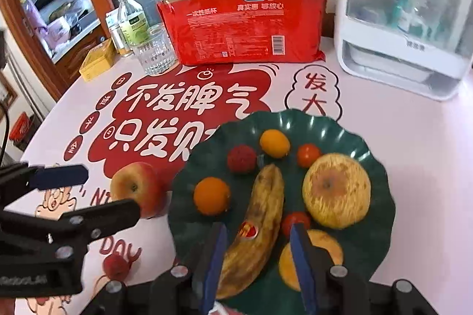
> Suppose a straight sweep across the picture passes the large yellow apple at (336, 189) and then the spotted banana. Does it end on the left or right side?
left
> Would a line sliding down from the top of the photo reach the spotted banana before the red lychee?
no
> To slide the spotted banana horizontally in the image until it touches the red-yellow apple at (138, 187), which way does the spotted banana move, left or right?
left
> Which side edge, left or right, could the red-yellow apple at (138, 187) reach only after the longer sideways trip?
right
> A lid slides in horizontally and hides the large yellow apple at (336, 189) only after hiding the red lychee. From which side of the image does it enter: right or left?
left
